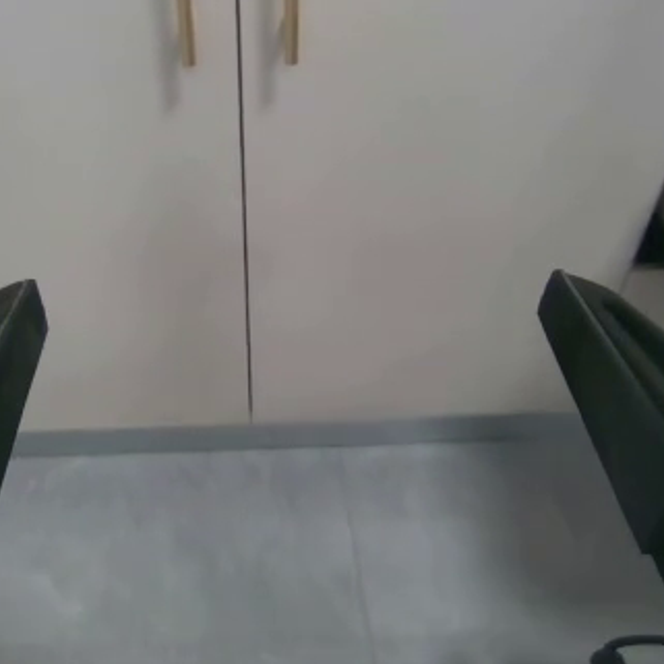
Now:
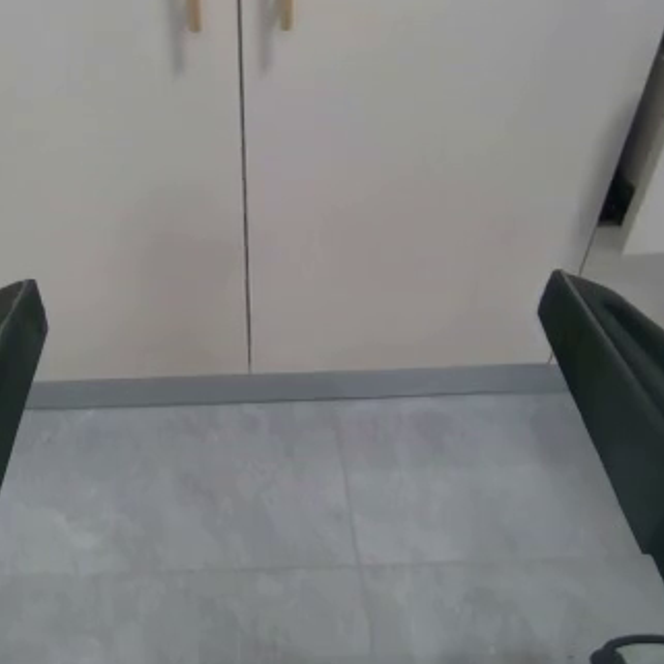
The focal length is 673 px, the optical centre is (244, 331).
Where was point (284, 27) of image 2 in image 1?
[289, 62]
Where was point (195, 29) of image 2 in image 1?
[190, 64]
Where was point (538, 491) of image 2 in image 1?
[562, 551]
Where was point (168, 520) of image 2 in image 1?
[162, 583]
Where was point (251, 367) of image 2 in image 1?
[252, 412]
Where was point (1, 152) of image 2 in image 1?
out of view
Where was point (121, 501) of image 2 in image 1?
[111, 561]
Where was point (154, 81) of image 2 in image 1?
[143, 118]
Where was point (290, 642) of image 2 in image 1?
out of view
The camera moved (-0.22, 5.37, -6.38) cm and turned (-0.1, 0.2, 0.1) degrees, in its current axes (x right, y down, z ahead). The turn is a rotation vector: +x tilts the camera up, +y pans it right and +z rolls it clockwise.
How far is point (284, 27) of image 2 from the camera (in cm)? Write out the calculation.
Same point in image 1: (289, 62)
Lens distortion: small
With the camera's turn undone = (289, 62) rotated by (0.1, -0.2, -0.1) degrees = (286, 61)
Parallax in y = 61 − 27 = 34 px
Pixels from centre = 61 − 331 = -270 px
Depth = (focal length × move down − pixels from centre × move ahead) / parallax = (673 × 5.37 − (-270) × (-6.38)) / 34 = (3614.01 − 1722.6) / 34 = 1891.41 / 34 = 55.6 cm
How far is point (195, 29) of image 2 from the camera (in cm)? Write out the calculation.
Same point in image 1: (190, 64)
Lens distortion: small
With the camera's turn undone = (190, 64) rotated by (0.1, -0.2, -0.1) degrees = (187, 63)
Parallax in y = 63 − 29 = 34 px
Pixels from centre = 63 − 331 = -268 px
Depth = (focal length × move down − pixels from centre × move ahead) / parallax = (673 × 5.37 − (-268) × (-6.38)) / 34 = (3614.01 − 1709.84) / 34 = 1904.17 / 34 = 56.0 cm
